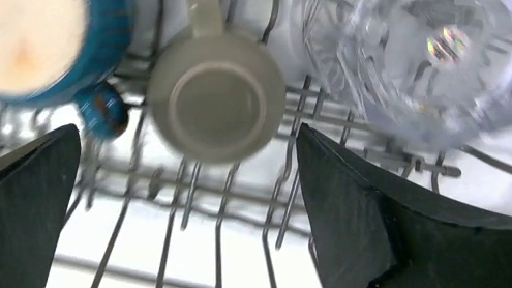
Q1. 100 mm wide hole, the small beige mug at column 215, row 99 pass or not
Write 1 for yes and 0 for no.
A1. 1

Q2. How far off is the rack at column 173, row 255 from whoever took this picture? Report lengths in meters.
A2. around 0.261 m

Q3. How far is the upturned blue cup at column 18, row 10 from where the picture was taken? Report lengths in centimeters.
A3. around 15.1 cm

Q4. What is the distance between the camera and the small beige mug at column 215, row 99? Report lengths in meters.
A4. around 0.167 m

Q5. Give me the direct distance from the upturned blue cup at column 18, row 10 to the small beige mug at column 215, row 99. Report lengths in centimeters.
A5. around 8.3 cm

